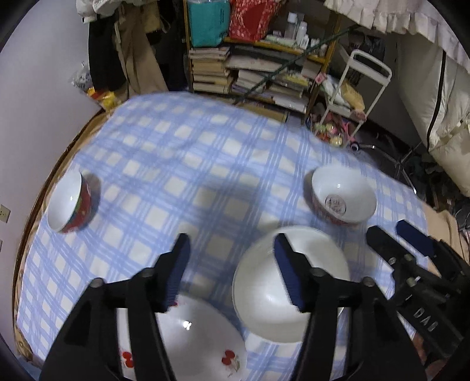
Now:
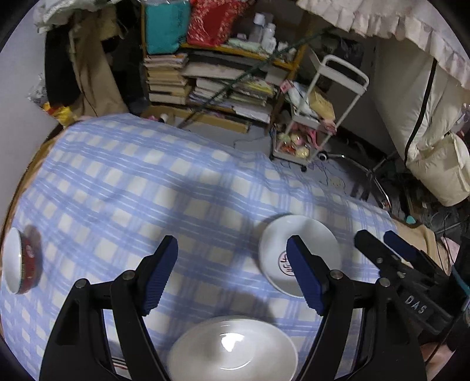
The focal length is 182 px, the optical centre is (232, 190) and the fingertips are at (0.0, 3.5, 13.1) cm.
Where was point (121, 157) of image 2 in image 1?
[187, 119]
